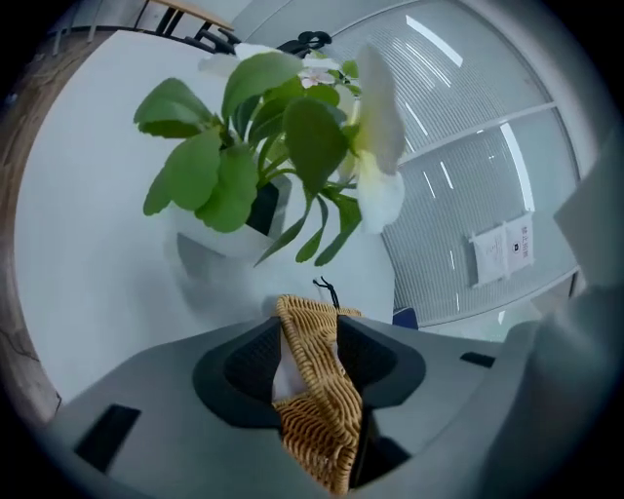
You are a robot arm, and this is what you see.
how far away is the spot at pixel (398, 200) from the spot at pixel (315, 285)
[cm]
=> ~17.6 cm
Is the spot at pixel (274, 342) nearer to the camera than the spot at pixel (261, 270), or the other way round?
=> the spot at pixel (274, 342)
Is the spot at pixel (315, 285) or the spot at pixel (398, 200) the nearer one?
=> the spot at pixel (398, 200)
